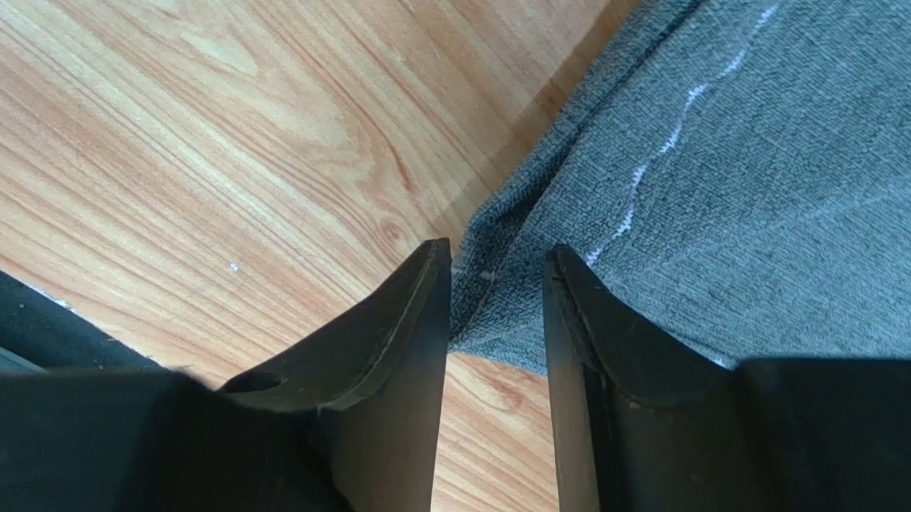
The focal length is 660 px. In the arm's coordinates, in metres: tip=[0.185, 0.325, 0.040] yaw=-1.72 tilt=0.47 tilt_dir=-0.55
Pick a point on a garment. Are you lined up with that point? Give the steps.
Garment: pixel (839, 169)
Going straight down, the gripper lands at: (479, 214)
Error right in the image ≈ 0.104 m
Error up in the image ≈ 0.000 m
Image right, in the arm's axes = (cos(yaw), sin(yaw)) = (cos(-1.72), sin(-1.72)) = (-0.149, -0.989)
Image up, in the arm's axes = (-sin(yaw), cos(yaw)) = (0.989, -0.149)
Move = error right * image right + error up * image up = 0.104 * (-0.149, -0.989) + 0.000 * (0.989, -0.149) = (-0.015, -0.103) m
Goal = tip + move = (0.185, 0.325) + (-0.015, -0.103) = (0.170, 0.222) m
Distance to move = sqrt((-0.015)^2 + (-0.103)^2) = 0.104 m
Lined up (within 0.02 m)? 0.104 >= 0.02, so no
